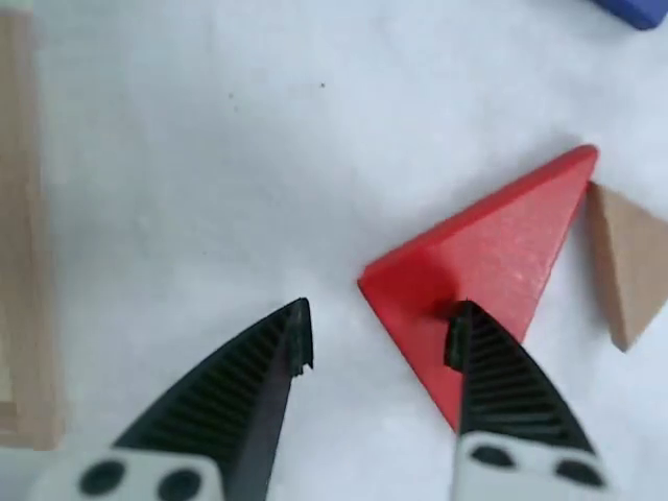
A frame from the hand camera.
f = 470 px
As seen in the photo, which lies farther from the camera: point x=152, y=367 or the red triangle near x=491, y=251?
point x=152, y=367
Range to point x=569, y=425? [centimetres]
approximately 8 cm
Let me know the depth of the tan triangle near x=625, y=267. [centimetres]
approximately 14 cm
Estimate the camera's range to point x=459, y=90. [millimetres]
approximately 126 mm
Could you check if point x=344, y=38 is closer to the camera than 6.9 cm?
no
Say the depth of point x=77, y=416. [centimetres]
approximately 17 cm
